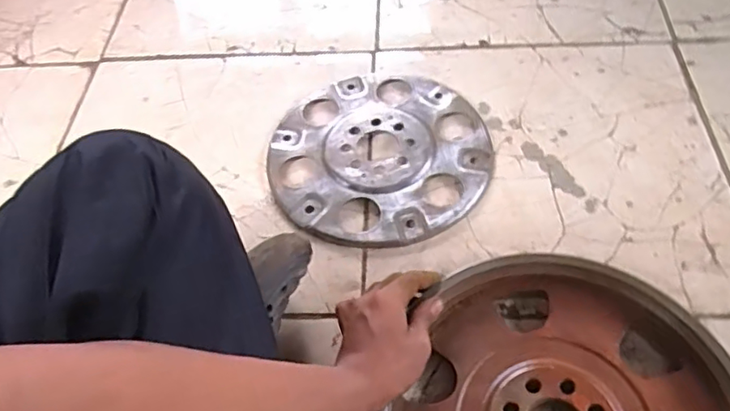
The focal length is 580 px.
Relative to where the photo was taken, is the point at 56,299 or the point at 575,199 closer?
the point at 56,299

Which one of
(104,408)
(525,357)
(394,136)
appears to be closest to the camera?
(104,408)

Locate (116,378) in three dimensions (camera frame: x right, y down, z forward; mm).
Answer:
(-130, 91, 305)

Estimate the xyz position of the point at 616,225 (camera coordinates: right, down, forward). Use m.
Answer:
(0.271, 0.022, 0.629)

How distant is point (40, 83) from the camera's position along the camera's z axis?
0.866 m

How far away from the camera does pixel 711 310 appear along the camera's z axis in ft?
1.842

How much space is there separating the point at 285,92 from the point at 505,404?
19.31 inches

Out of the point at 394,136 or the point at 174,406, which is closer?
the point at 174,406

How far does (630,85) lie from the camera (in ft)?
2.440

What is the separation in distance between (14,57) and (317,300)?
25.54 inches

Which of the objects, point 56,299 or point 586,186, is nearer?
point 56,299

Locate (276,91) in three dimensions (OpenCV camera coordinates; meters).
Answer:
(-0.121, -0.156, 0.801)

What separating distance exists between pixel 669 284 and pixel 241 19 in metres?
0.761

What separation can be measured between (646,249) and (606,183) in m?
0.090

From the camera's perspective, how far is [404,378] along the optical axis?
18.48 inches

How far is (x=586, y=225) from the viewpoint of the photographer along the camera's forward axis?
0.631 metres

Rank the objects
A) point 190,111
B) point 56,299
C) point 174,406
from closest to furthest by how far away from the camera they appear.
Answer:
1. point 174,406
2. point 56,299
3. point 190,111

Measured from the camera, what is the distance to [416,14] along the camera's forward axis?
862 millimetres

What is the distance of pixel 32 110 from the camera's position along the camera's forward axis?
82.8cm

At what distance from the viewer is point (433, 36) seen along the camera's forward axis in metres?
0.831

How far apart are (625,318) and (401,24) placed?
0.518 m

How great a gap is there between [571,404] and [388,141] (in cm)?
36.3

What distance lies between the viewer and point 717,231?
0.612 meters
